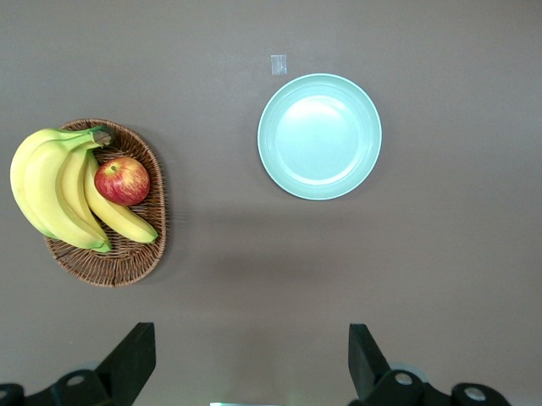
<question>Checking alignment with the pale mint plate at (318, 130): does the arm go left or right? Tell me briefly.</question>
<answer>Right, as far as I can tell.</answer>
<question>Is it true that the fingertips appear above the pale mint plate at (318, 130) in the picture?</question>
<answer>No.</answer>
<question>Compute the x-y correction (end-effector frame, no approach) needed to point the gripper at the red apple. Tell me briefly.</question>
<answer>Approximately 217 mm left and 74 mm up.</answer>
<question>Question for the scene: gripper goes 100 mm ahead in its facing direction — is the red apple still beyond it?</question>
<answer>Yes.</answer>
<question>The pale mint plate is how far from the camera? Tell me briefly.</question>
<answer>About 536 mm from the camera.</answer>
